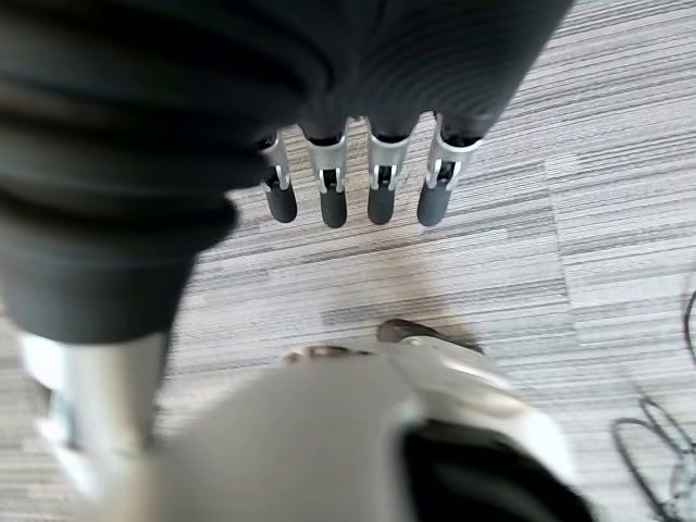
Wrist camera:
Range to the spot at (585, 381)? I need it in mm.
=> About 533 mm from the camera.
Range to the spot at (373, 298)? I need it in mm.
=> About 614 mm from the camera.
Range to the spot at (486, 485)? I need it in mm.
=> About 145 mm from the camera.
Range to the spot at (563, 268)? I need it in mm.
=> About 544 mm from the camera.
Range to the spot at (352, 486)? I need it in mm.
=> About 124 mm from the camera.
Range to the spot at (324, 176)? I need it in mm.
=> About 183 mm from the camera.
